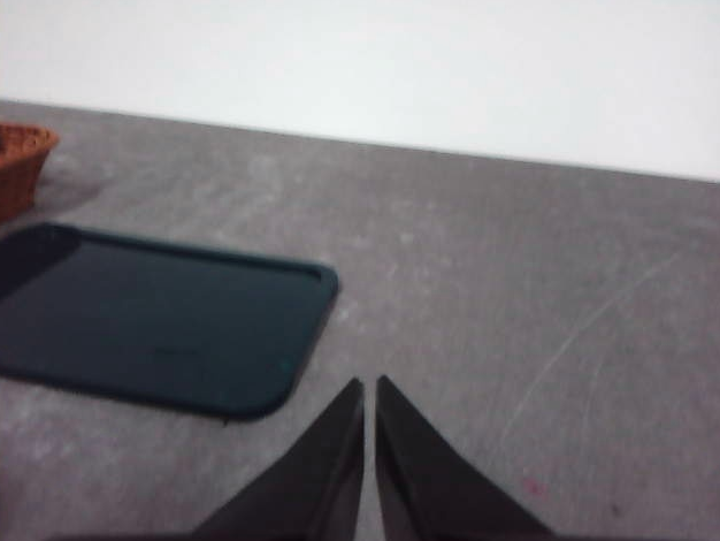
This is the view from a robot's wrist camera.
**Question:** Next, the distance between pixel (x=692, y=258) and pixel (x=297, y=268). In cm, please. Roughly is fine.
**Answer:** Just about 36 cm.

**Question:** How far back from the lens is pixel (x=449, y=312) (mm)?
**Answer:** That's 375 mm.

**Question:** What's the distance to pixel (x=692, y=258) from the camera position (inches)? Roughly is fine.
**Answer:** 18 in from the camera.

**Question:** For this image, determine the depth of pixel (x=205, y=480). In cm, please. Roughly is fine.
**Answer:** 25 cm.

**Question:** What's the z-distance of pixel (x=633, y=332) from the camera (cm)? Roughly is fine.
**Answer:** Around 37 cm.

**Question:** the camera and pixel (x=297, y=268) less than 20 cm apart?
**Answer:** No

